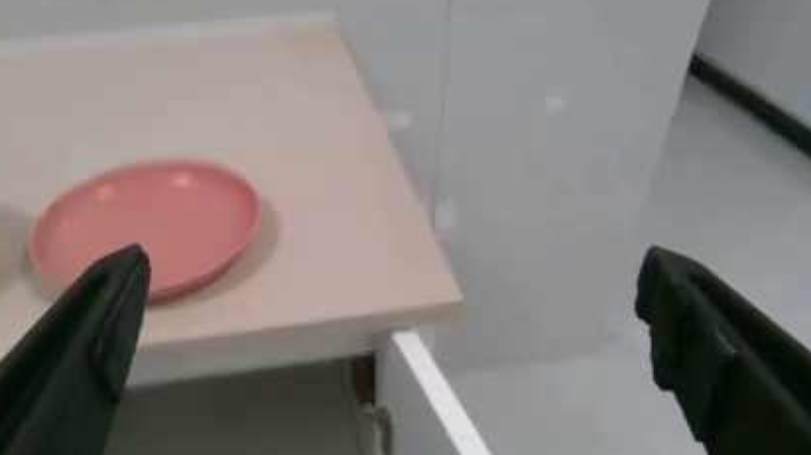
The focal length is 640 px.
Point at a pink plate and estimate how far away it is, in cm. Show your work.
Pixel: (180, 205)
Endpoints: (34, 229), (254, 229)
Size in pixels = 254 - 34 = 220 px
Physical size ≈ 16.5 cm
Depth = focal length * physical size / size in pixels = 640 * 16.5 / 220 = 48.0 cm
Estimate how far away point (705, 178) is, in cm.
173.4
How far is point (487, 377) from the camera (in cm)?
133.2
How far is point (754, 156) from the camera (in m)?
1.79
